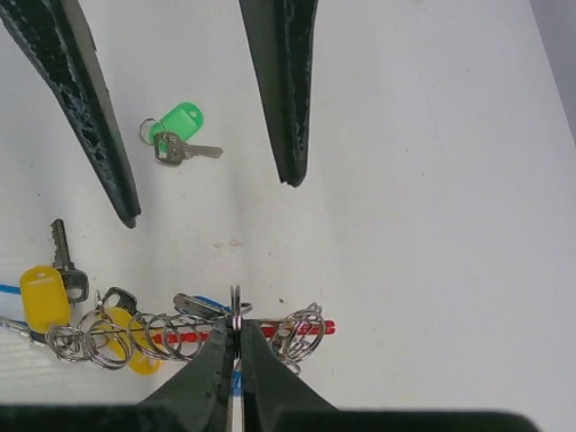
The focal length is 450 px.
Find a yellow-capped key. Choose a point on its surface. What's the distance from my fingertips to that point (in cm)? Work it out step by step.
Where the fingertips would meet: at (238, 329), depth ≈ 14.9 cm
Yellow-capped key: at (43, 295), depth ≈ 23.6 cm
Forward = object depth − fingertip depth = 23.6 − 14.9 = 8.7 cm
Right of the fingertips ≈ -10.4 cm
Down from the fingertips ≈ -0.7 cm
Straight-line distance = √(forward² + right² + down²) = √(8.7² + (-10.4)² + (-0.7)²) = 13.6 cm
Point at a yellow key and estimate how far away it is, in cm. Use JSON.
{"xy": [140, 364], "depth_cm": 26.3}
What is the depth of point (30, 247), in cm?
25.8
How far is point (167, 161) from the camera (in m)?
0.308
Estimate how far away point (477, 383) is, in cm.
38.4
